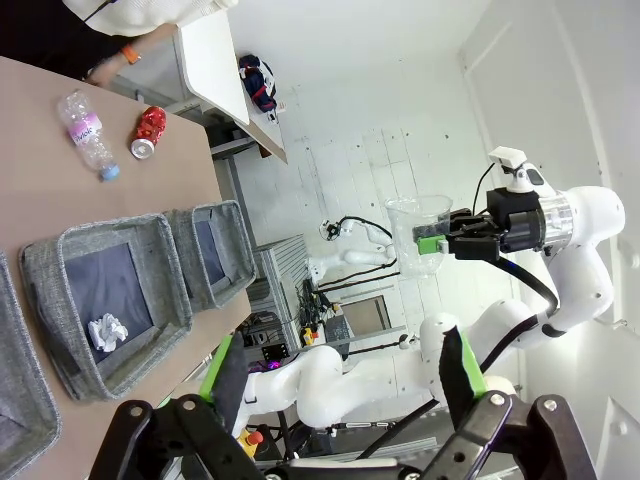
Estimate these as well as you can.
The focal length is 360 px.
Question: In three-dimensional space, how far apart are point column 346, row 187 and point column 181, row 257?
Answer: 279.6 cm

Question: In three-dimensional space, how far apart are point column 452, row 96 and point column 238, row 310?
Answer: 311.8 cm

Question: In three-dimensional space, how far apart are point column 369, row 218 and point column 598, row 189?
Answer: 300.1 cm

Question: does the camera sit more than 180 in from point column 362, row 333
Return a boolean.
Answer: false

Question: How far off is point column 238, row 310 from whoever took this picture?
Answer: 101.3 cm

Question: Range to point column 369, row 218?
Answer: 343.1 cm

